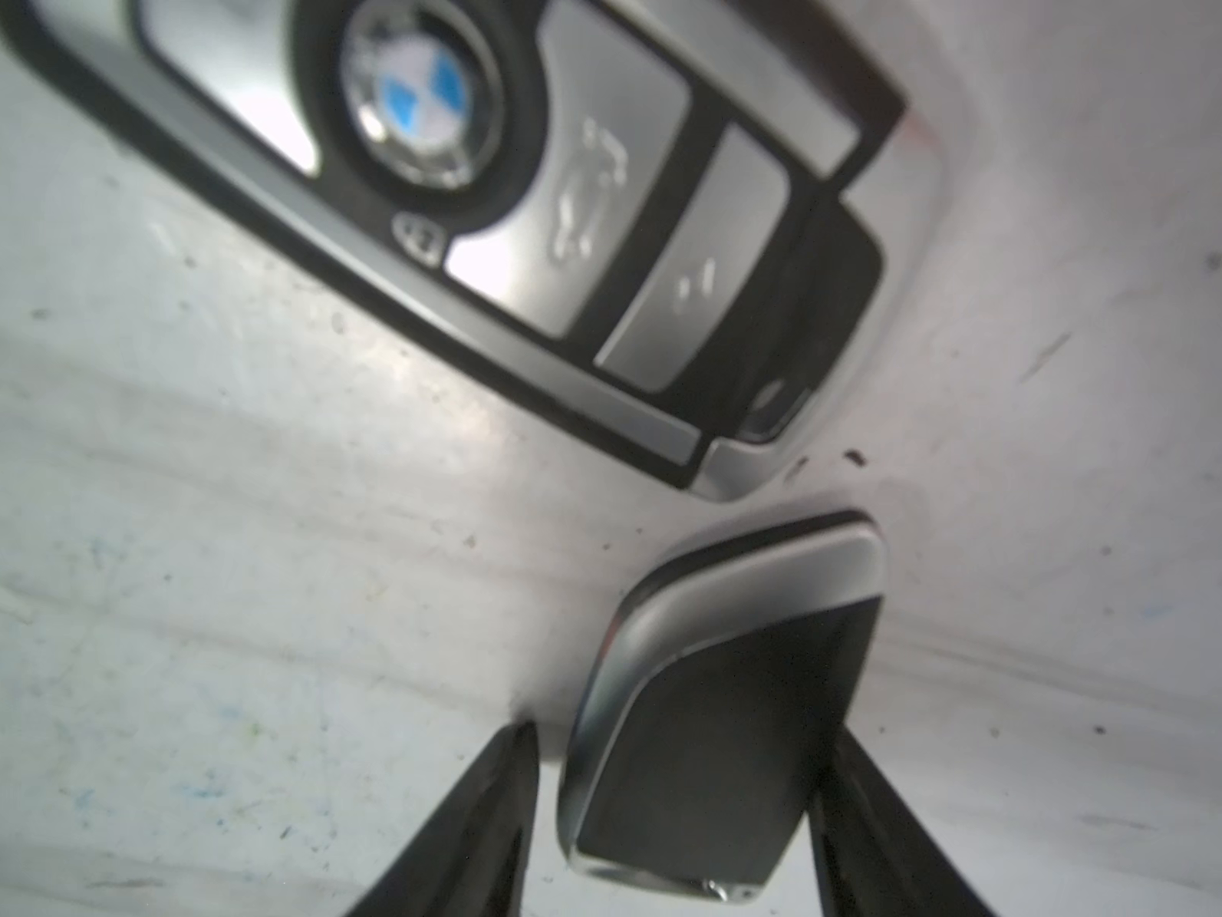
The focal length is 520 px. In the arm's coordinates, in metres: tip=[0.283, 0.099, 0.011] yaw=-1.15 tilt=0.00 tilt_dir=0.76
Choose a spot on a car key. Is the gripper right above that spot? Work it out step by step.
Car key: pixel (712, 719)
Going straight down, the gripper lands at: (669, 755)
Error right in the picture: about 0.006 m
Error up in the picture: about 0.021 m
Picture right, in the arm's axes = (cos(yaw), sin(yaw)) = (cos(-1.15), sin(-1.15)) = (0.408, -0.913)
Picture up, in the arm's axes = (-sin(yaw), cos(yaw)) = (0.913, 0.408)
Move = error right * picture right + error up * picture up = 0.006 * (0.408, -0.913) + 0.021 * (0.913, 0.408) = (0.022, 0.003) m
New position = tip + move = (0.283, 0.099) + (0.022, 0.003) = (0.305, 0.102) m
Distance to move = sqrt(0.022^2 + 0.003^2) = 0.022 m
Lined up (within 0.02 m)? 0.022 >= 0.02, so no
